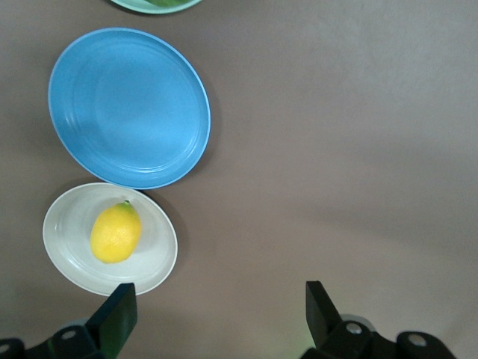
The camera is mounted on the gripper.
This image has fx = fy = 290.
In camera coordinates, the lemon seen at (116, 227) has a depth of 389 millimetres.
To line the gripper up with the lemon seen at (116, 227), it needs to move 155 millimetres left.
